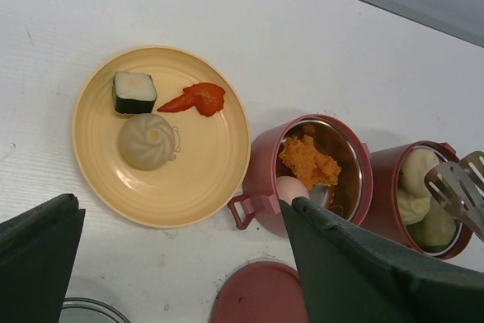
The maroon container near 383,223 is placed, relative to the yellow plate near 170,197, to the right in this shot.
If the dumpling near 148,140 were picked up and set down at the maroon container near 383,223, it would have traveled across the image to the right.
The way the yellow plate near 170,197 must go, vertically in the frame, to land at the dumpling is up.
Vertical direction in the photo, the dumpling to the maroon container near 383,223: down.
